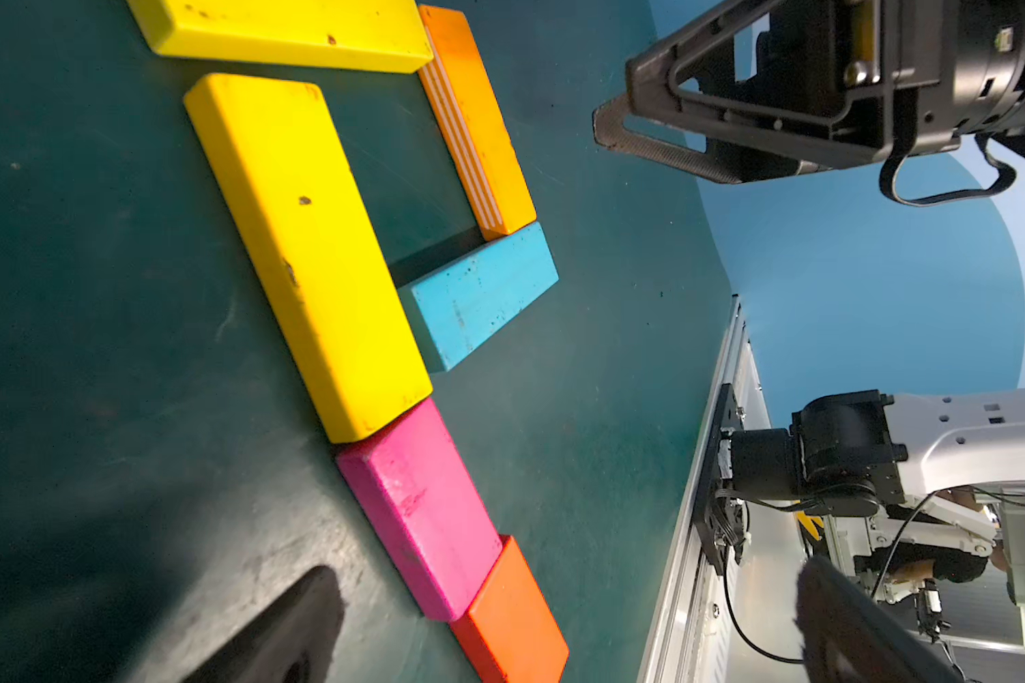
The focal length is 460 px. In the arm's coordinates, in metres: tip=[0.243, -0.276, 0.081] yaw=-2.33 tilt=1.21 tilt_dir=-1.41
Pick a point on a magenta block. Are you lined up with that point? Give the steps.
Magenta block: at (406, 473)
Where the gripper would land, going straight down: (359, 542)
Offset right in the image: about 0.003 m
Offset up in the image: about 0.017 m
Image right, in the arm's axes = (cos(yaw), sin(yaw)) = (cos(-2.33), sin(-2.33)) = (-0.688, -0.725)
Image up, in the arm's axes = (-sin(yaw), cos(yaw)) = (0.725, -0.688)
Move = offset right * image right + offset up * image up = 0.003 * (-0.688, -0.725) + 0.017 * (0.725, -0.688) = (0.010, -0.014) m
Target = tip + move = (0.243, -0.276) + (0.010, -0.014) = (0.253, -0.290) m
Length of the move = sqrt(0.010^2 + (-0.014)^2) = 0.017 m
Lined up (within 0.02 m)? 0.017 < 0.02, so yes
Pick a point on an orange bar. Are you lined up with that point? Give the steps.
Orange bar: at (456, 81)
Where the gripper would land, going straight down: (359, 542)
Offset right in the image: about 0.002 m
Offset up in the image: about 0.151 m
Image right, in the arm's axes = (cos(yaw), sin(yaw)) = (cos(-2.33), sin(-2.33)) = (-0.688, -0.725)
Image up, in the arm's axes = (-sin(yaw), cos(yaw)) = (0.725, -0.688)
Move = offset right * image right + offset up * image up = 0.002 * (-0.688, -0.725) + 0.151 * (0.725, -0.688) = (0.108, -0.105) m
Target = tip + move = (0.243, -0.276) + (0.108, -0.105) = (0.351, -0.381) m
Length of the move = sqrt(0.108^2 + (-0.105)^2) = 0.151 m
Lined up (within 0.02 m)? 0.151 >= 0.02, so no
